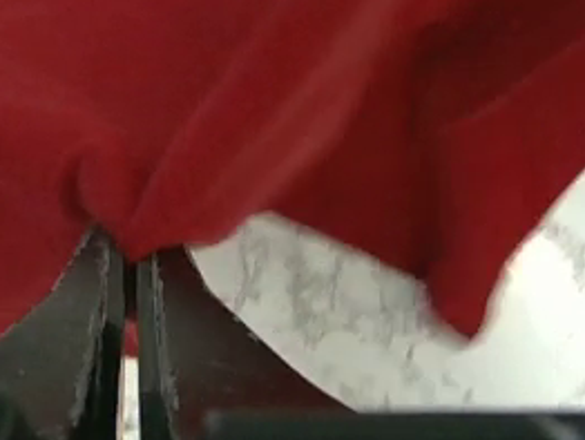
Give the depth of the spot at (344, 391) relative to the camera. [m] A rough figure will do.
0.46 meters.
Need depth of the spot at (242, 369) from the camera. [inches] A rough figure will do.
3 inches.
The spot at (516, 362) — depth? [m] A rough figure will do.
0.46 meters.
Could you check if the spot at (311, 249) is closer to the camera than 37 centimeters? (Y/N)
N.
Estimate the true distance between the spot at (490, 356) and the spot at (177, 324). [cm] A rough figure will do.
39 centimeters.
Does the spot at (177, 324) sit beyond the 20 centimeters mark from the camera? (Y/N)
N.
